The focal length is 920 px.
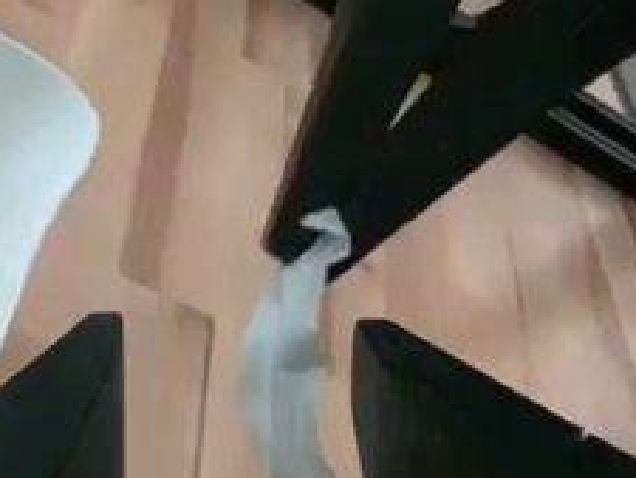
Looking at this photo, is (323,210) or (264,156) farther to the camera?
(264,156)

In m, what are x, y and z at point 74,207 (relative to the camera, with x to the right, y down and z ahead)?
(-0.095, -0.012, 0.346)

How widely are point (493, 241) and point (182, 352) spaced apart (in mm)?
246

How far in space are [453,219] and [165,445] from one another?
0.257 meters

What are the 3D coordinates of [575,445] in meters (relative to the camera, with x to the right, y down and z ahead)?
(0.020, 0.016, 0.079)

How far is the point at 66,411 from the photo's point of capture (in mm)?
78

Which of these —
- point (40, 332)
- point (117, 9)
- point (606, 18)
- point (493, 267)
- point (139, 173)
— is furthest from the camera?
point (493, 267)

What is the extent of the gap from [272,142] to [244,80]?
42 millimetres

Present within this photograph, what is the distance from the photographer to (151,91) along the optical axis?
420 mm

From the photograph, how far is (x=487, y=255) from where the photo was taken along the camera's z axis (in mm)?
516

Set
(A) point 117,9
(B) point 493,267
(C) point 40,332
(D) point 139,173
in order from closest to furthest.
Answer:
1. (C) point 40,332
2. (D) point 139,173
3. (A) point 117,9
4. (B) point 493,267

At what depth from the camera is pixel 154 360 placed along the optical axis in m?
0.327

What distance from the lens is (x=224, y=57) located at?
475 millimetres

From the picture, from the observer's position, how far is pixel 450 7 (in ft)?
0.367

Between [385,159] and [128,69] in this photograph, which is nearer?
[385,159]

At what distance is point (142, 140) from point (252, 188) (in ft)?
0.192

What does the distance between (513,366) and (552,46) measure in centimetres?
37.0

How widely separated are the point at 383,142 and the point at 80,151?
15.8 cm

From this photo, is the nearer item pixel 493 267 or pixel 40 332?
pixel 40 332

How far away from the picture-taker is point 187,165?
1.329 feet

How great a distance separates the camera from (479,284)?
49.6cm

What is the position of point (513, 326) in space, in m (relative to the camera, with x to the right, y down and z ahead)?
(0.096, 0.044, 0.490)

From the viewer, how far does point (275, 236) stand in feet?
0.375
